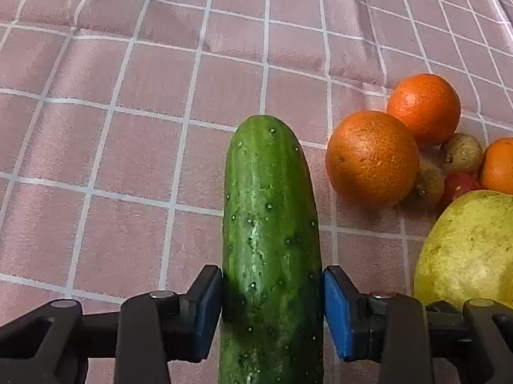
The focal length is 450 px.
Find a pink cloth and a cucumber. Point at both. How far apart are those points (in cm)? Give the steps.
Pink cloth: at (38, 35), depth ~ 22.4 cm
Cucumber: at (272, 314), depth ~ 13.2 cm
Gap across the image ~ 18.2 cm
Depth gap = 22.4 - 13.2 = 9.2 cm
Total distance = sqrt(gap across the image**2 + depth gap**2) = sqrt(18.2**2 + 9.2**2) = 20.4 cm
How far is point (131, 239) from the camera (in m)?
0.185
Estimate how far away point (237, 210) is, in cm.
15.6
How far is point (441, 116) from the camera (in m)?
0.230
